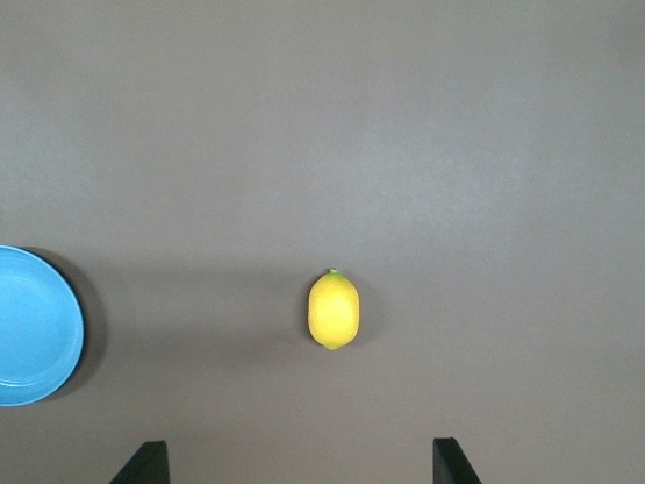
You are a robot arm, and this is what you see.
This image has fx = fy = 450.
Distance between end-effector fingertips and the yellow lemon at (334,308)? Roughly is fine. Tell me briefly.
The gap from the gripper tips to the yellow lemon at (334,308) is around 13 in.
